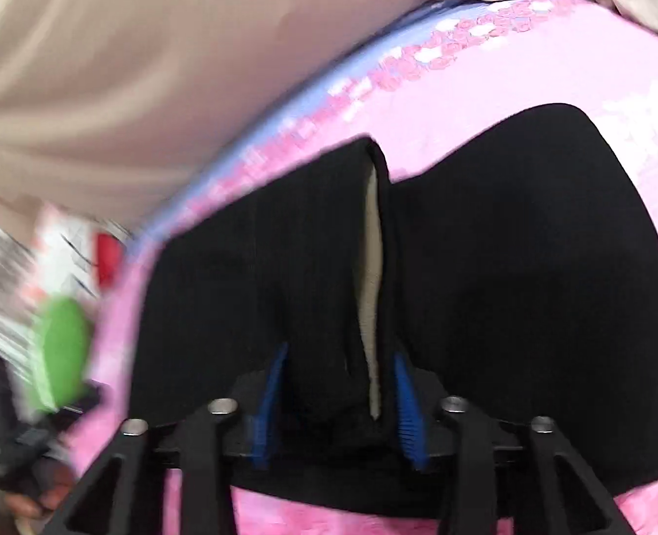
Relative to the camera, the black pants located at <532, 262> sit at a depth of 11.5 centimetres.
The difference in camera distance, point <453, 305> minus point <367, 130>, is -14.1 centimetres.
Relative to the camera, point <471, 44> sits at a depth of 25.0 centimetres.
